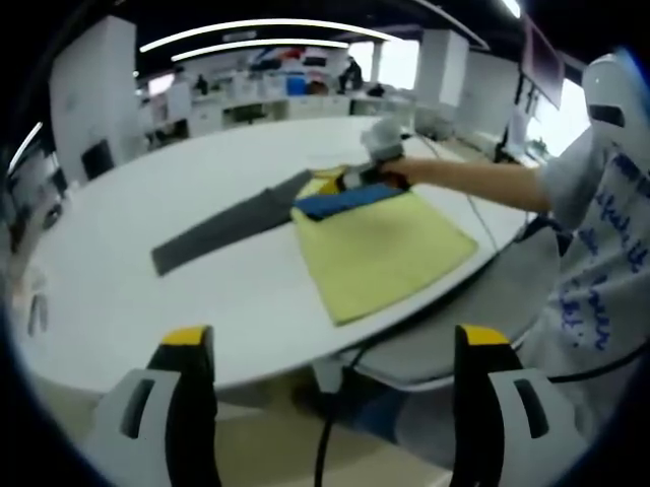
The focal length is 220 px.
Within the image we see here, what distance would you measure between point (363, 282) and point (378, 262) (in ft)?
0.179

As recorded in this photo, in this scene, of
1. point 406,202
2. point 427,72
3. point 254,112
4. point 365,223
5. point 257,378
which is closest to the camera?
point 257,378

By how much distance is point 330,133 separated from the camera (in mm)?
927

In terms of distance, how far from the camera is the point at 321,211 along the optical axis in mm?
462

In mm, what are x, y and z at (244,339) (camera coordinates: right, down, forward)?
(-120, 139, 254)

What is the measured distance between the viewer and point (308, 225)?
42.9 centimetres

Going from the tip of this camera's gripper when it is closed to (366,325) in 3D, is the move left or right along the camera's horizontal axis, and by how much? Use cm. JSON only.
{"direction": "right", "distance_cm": 5.0}

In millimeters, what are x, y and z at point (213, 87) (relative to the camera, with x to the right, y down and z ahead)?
(-3184, -4032, 4087)

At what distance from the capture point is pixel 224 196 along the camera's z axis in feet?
1.638

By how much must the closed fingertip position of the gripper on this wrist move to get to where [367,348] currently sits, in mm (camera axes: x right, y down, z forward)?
(51, 104, 147)

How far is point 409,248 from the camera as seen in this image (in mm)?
403

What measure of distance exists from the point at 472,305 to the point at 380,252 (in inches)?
8.19

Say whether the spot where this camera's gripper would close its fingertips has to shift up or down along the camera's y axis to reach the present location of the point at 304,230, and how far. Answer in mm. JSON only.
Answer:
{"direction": "up", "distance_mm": 64}

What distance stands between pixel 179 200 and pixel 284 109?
233.2 centimetres

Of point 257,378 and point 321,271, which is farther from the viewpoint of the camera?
point 321,271

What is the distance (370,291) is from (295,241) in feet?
0.543

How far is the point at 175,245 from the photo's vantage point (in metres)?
0.363

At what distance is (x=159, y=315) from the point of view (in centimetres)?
25.2

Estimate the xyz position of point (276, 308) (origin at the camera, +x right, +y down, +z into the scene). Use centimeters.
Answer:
(-8.1, 10.3, 29.5)

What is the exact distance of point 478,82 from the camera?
119.45 inches

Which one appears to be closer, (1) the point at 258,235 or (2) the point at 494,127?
(1) the point at 258,235

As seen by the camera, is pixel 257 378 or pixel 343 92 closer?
pixel 257 378

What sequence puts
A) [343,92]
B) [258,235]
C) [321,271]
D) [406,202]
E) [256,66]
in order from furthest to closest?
[256,66]
[343,92]
[406,202]
[258,235]
[321,271]

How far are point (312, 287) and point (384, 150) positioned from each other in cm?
26.0

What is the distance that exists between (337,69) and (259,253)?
7.002 metres

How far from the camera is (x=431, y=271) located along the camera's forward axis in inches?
14.26

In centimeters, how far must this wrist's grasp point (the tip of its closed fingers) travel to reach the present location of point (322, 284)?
20.8
